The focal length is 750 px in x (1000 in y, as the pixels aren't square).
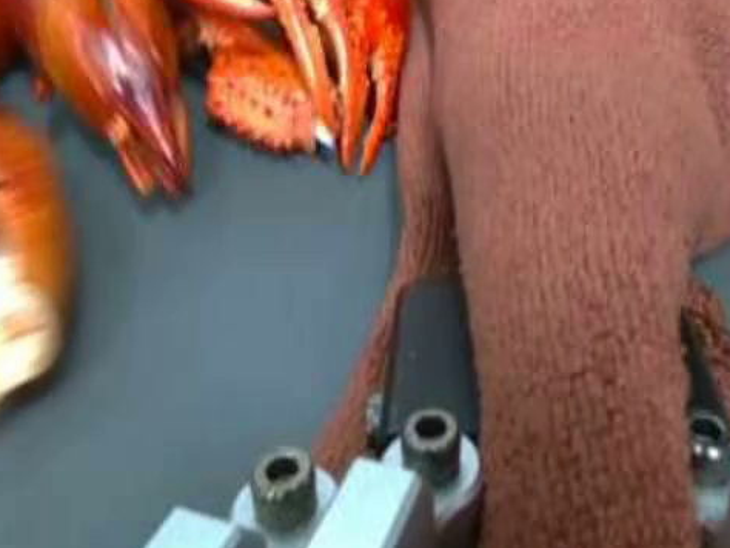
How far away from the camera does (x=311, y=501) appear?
91 mm

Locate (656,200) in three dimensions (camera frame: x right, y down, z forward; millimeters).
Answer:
(41, -8, 100)

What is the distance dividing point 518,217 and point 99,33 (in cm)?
11.2

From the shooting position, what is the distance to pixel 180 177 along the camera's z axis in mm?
175

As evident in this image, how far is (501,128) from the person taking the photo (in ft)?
0.361

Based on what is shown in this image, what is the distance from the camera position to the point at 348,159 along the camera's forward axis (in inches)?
7.12

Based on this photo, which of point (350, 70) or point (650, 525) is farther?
point (350, 70)

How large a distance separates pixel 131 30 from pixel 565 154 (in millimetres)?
110

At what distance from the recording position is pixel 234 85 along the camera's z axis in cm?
18.5

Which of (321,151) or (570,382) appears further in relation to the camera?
(321,151)

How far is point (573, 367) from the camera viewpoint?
8.9 centimetres

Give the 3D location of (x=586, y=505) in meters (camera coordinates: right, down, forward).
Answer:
(0.025, 0.020, 0.083)

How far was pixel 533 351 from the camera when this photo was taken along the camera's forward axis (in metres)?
0.092

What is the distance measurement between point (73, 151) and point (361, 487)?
0.134m

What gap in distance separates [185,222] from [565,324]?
0.358 ft

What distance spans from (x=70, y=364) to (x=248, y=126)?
0.182 ft

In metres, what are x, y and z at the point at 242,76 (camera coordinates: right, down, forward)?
(-0.029, -0.036, 0.186)

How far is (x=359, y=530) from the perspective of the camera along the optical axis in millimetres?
76

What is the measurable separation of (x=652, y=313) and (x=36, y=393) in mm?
124

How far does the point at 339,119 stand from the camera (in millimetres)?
181

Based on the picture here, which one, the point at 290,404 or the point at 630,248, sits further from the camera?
the point at 290,404
